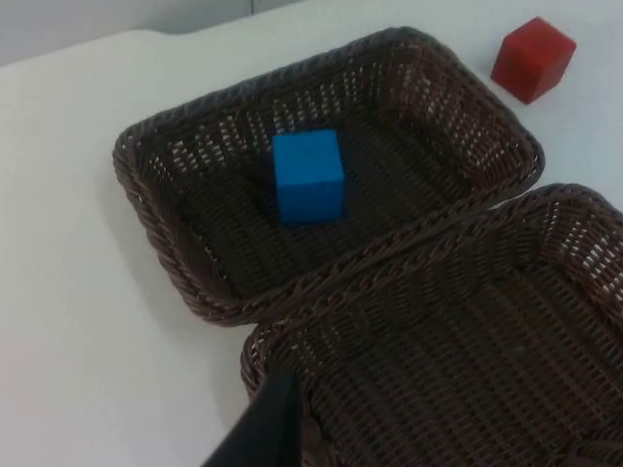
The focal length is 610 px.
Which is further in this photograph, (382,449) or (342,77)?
(342,77)

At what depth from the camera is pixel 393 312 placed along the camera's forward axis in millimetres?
437

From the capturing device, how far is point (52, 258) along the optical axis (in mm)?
486

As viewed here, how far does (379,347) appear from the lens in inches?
17.26

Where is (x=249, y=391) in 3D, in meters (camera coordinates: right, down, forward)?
(-0.038, 0.096, 0.373)

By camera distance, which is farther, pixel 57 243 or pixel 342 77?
pixel 342 77

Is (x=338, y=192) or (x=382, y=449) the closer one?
(x=382, y=449)

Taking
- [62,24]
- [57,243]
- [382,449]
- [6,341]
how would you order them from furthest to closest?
[62,24], [57,243], [6,341], [382,449]

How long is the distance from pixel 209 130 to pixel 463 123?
0.693 ft

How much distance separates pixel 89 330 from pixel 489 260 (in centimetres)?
30.0

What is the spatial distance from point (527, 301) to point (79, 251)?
0.349 m

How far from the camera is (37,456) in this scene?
0.404 metres

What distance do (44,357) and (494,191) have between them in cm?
34.5

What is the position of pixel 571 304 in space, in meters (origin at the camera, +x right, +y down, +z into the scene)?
(0.195, 0.054, 0.460)

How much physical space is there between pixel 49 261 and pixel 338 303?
0.238 m

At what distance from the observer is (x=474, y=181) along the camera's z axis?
515 millimetres

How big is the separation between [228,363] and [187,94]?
0.902 ft

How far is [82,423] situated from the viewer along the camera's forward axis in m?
0.416

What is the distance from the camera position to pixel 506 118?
48.6 centimetres

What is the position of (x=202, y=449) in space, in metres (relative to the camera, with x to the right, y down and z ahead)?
(-0.073, 0.144, 0.408)

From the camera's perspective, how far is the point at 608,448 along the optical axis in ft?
0.348

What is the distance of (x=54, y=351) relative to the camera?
1.456 ft

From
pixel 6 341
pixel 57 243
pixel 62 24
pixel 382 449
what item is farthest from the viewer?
pixel 62 24
